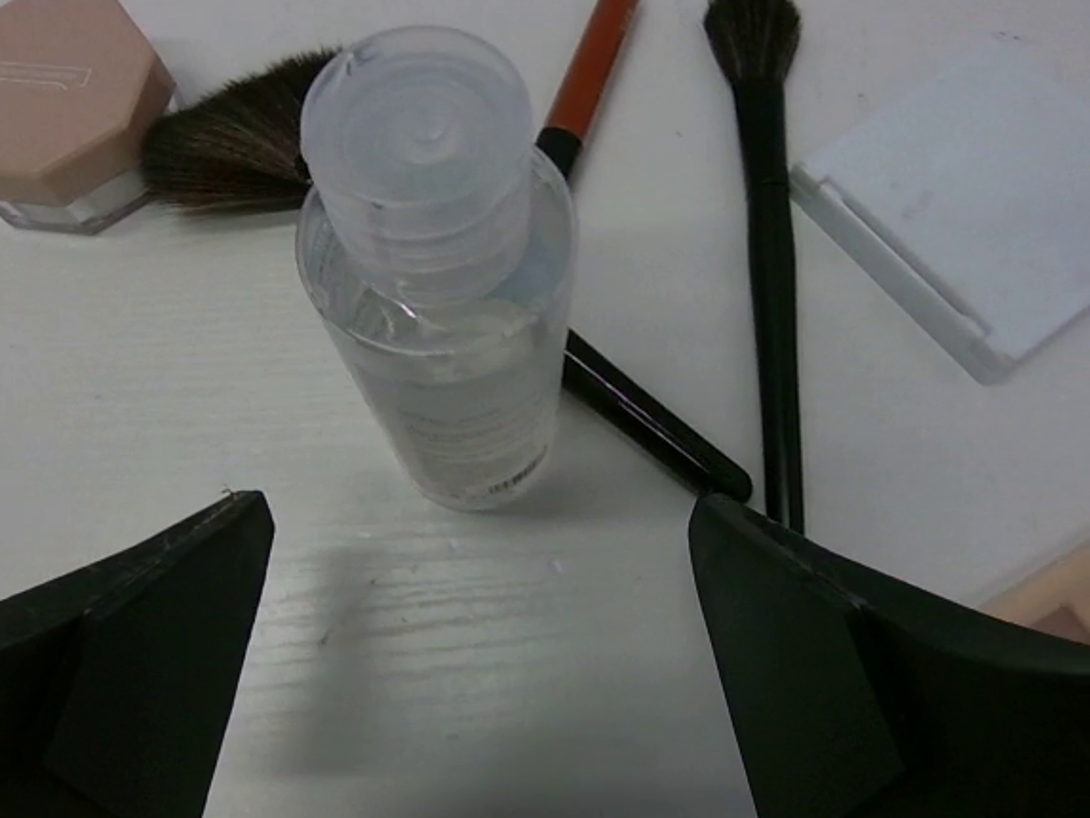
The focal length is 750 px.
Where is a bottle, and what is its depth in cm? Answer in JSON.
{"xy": [444, 314], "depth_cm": 9.8}
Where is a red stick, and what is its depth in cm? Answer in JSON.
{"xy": [586, 67], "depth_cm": 21.8}
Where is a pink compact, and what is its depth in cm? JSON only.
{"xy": [44, 105], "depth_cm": 19.8}
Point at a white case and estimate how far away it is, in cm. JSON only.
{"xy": [957, 200], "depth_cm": 19.3}
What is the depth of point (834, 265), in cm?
20.0
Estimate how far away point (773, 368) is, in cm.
18.4
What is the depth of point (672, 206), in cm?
21.0
